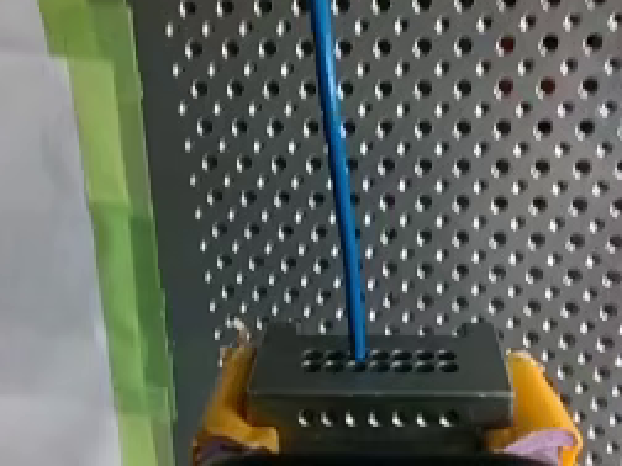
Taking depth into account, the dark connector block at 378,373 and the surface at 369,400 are 0.6 centimetres apart.
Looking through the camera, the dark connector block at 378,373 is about 11.6 centimetres away.
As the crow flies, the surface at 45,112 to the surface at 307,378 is 36.7 centimetres.
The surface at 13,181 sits 46.7 centimetres from the camera.
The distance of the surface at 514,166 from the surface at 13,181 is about 29.7 centimetres.
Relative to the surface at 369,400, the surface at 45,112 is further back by 32.8 centimetres.
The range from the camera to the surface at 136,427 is 51.6 centimetres.
